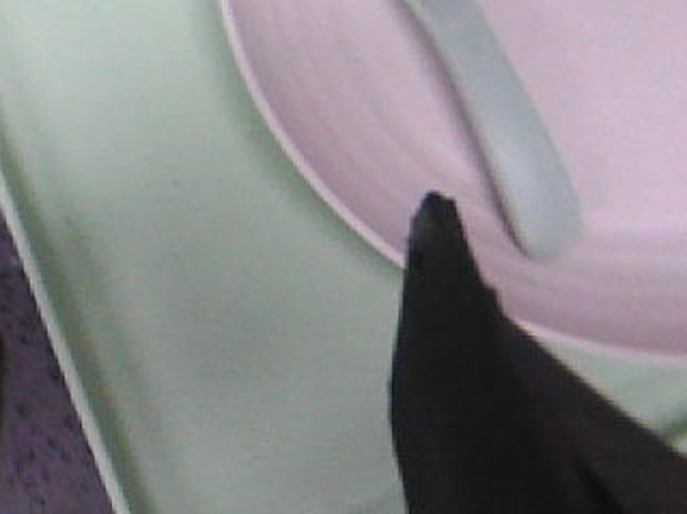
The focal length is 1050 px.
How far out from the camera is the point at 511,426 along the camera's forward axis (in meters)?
0.096

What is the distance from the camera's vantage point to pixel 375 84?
0.275 meters

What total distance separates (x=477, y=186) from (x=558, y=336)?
0.141ft

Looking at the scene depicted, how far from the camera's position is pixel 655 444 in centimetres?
9.0

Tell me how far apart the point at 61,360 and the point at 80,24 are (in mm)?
89

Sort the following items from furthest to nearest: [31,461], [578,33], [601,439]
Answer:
[578,33] → [31,461] → [601,439]

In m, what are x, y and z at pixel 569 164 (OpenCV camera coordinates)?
(0.058, -0.024, 0.280)

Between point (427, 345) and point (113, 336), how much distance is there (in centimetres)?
15.2

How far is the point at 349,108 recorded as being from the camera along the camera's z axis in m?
0.270

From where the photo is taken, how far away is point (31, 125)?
0.853 feet

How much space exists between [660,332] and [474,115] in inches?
2.61

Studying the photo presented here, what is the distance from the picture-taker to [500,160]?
0.870ft

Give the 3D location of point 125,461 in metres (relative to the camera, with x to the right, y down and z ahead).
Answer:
(-0.050, 0.046, 0.246)

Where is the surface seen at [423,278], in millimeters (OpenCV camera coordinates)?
(9, 2, 121)

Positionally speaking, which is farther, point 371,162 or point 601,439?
point 371,162

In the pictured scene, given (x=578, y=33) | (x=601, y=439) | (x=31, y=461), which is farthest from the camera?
(x=578, y=33)

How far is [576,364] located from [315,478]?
7.0cm

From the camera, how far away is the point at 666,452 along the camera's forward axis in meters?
0.088

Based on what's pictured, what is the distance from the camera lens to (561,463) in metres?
0.087

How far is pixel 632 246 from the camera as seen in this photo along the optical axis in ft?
0.916

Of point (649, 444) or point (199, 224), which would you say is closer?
point (649, 444)

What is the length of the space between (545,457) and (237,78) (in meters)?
0.198
